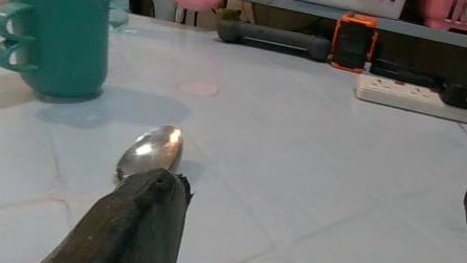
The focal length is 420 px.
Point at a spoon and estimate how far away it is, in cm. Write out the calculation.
Location: (148, 152)
Edge pixels: (120, 158), (182, 146)
Apparent size = sqrt((182 - 120)^2 + (158 - 146)^2) = 63 px
True size: about 4.3 cm
Distance from the camera = focal length * true size / apparent size = 420 * 4.3 / 63 = 28.7 cm
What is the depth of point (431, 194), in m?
0.366
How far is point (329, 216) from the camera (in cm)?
30.4
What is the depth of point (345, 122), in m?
0.491
